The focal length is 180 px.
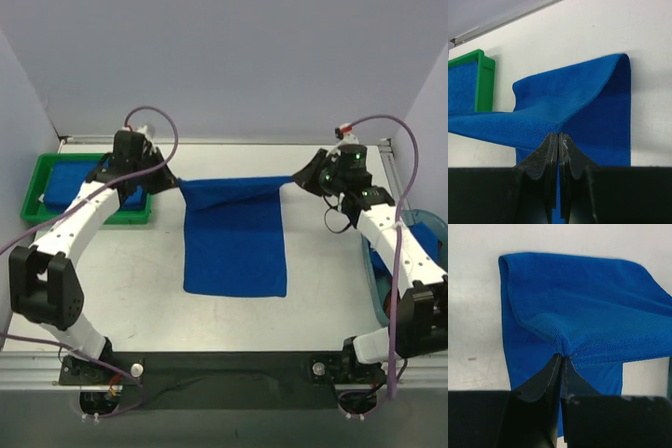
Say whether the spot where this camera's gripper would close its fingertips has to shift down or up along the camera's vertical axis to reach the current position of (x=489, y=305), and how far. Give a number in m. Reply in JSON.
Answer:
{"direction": "up", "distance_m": 0.066}

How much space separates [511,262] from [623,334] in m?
0.216

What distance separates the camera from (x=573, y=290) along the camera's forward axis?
1.130 feet

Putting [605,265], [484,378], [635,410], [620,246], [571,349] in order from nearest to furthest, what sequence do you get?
[635,410] → [571,349] → [484,378] → [605,265] → [620,246]

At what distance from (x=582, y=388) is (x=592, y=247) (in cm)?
36.9

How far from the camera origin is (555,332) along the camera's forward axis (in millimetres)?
150

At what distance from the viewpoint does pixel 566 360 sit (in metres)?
0.126

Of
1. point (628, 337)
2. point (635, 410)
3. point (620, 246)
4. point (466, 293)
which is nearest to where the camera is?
point (635, 410)

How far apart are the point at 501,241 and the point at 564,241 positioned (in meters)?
0.119

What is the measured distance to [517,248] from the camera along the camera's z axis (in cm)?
30.6

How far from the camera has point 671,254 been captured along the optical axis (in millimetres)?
524

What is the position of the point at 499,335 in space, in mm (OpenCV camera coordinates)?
(-100, 0, 308)

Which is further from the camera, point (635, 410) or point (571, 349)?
point (571, 349)

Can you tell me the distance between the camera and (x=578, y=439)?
28 millimetres

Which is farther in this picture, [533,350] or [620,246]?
[620,246]

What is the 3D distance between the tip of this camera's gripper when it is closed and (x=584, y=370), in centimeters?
26.4

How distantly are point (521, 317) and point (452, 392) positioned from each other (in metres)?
0.252

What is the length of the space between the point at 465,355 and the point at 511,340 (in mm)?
72

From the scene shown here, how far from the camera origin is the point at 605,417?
0.030 meters

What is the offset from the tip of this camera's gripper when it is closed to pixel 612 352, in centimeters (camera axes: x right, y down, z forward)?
(4.8, -0.4, 2.2)

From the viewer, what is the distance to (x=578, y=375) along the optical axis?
0.100 metres

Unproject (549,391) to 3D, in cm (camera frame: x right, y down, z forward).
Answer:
(-0.4, 2.4, 7.8)

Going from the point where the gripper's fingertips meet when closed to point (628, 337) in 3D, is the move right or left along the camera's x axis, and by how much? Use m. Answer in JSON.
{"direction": "right", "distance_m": 0.065}

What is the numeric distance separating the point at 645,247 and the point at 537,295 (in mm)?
342

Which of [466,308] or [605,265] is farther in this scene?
[605,265]

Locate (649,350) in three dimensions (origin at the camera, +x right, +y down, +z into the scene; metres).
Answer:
(0.095, 0.015, 0.190)

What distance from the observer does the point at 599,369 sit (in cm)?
42.4
